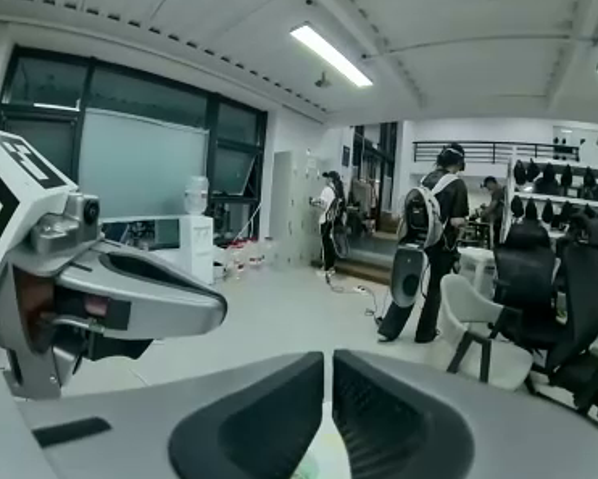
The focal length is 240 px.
**I need to know which is nearer the camera, the point at <458, 329> or the point at <136, 233>.**
the point at <458, 329>

**Which of the point at <371, 121> and the point at <165, 170> is the camera farther from?**
the point at <371, 121>

**What's the distance from my viewpoint to the point at <144, 173>? (in m)**
2.71 m

**What distance is there between the point at <458, 329> and the point at <371, 121>? (in m)**
3.93 m

**The point at <118, 168> and the point at <503, 266>: which is further from the camera?**
the point at <118, 168>

